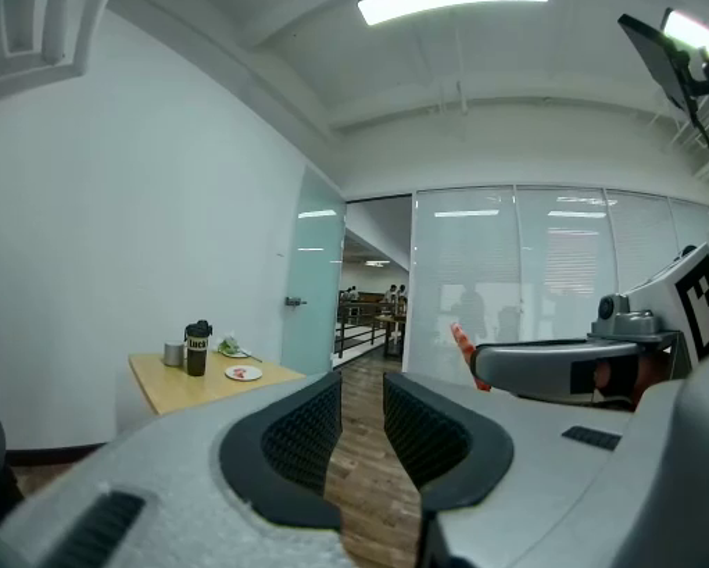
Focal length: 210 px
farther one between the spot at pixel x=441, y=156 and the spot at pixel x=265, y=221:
spot at pixel x=441, y=156
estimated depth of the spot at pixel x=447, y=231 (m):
2.04
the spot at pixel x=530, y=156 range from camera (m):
1.62
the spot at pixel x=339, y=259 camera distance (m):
2.55
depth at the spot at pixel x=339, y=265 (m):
2.56
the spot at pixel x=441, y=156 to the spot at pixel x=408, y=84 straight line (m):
0.97
